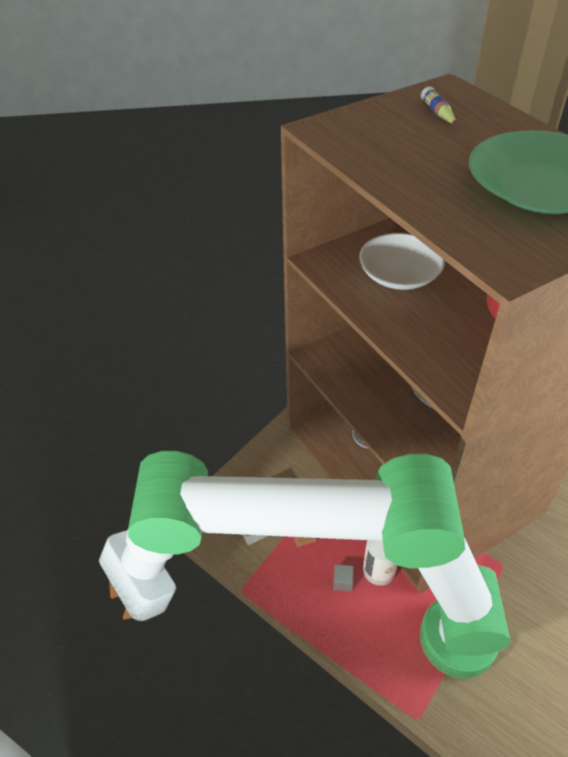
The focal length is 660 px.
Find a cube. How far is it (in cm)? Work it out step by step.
Pixel: (343, 577)
Edges: (342, 589), (344, 565)
Size in the image = √((344 − 342)² + (589 − 565)²) = 24 px
Physical size ≈ 3.6 cm
Distance = focal length × physical size / size in the image = 660 × 3.6 / 24 = 99.0 cm
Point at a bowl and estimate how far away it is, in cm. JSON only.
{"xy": [400, 261], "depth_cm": 91.3}
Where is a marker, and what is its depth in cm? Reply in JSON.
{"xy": [438, 105], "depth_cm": 79.0}
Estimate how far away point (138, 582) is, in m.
0.803
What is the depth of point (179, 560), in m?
1.778
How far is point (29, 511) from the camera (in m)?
1.890
